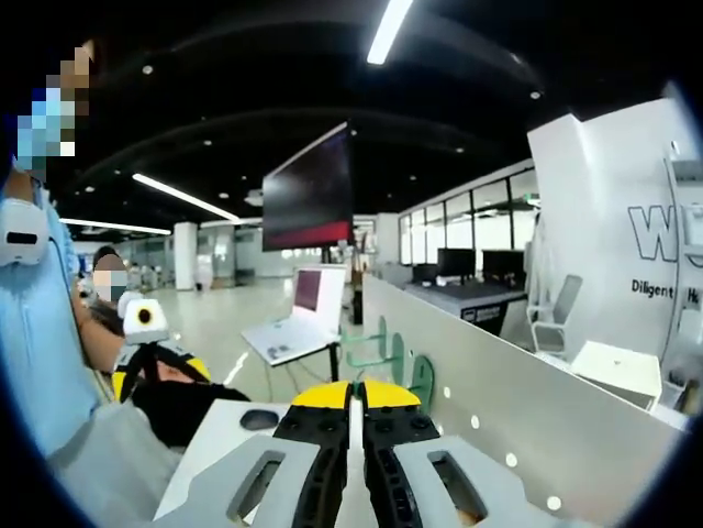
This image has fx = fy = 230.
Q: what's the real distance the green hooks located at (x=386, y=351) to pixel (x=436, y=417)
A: About 4.3 inches
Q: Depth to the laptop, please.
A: About 33.5 inches
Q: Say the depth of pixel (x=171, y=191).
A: About 131.3 inches
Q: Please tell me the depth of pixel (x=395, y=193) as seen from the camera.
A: About 191.3 inches
